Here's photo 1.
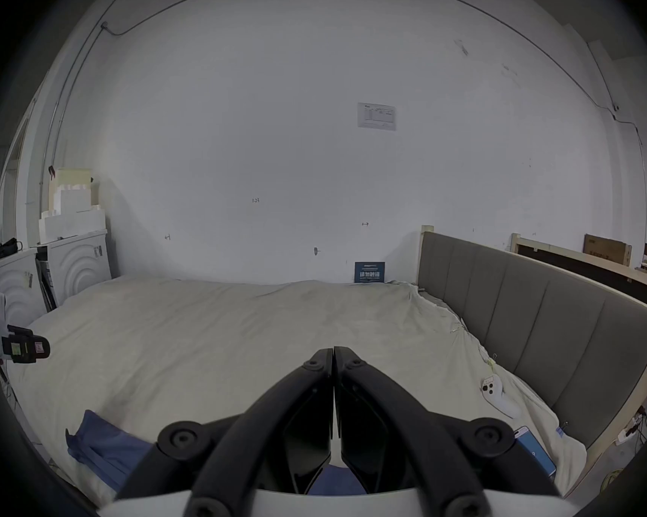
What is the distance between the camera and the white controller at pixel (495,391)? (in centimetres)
Approx. 31.1 cm.

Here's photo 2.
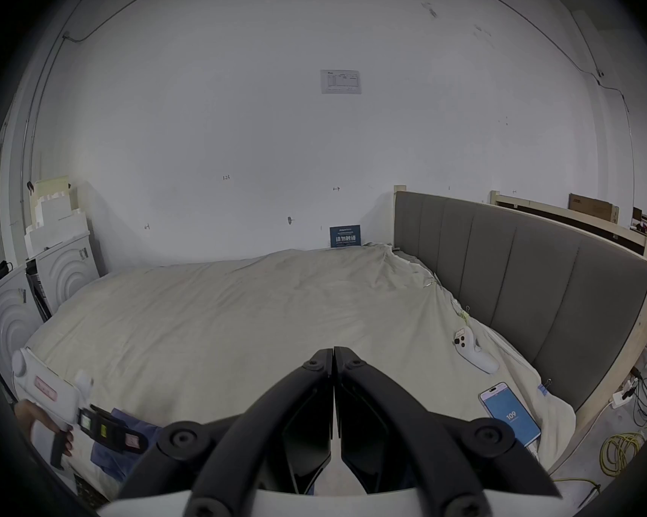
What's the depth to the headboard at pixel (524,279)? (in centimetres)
Approx. 32.1 cm.

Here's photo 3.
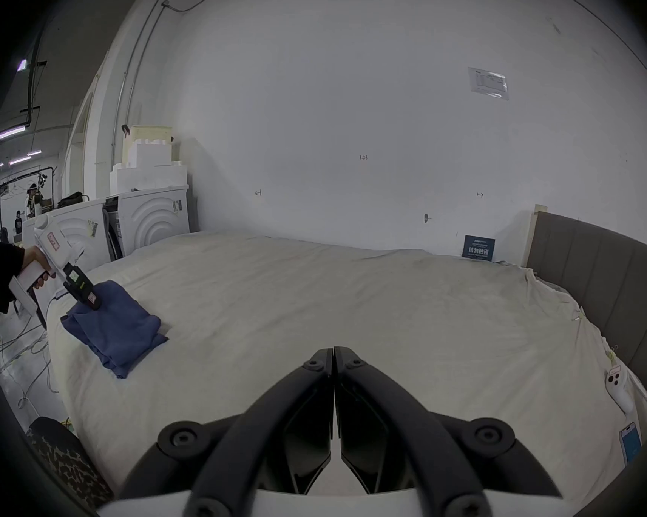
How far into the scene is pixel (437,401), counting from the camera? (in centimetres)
Approx. 25.2 cm.

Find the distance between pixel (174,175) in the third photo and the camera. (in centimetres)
Approx. 122.5 cm.

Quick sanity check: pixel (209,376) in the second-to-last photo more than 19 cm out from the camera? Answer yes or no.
Yes.

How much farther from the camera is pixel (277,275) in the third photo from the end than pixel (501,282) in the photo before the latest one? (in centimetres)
83.0 cm.

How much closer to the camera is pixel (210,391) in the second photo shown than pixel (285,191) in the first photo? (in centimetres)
75.8 cm.

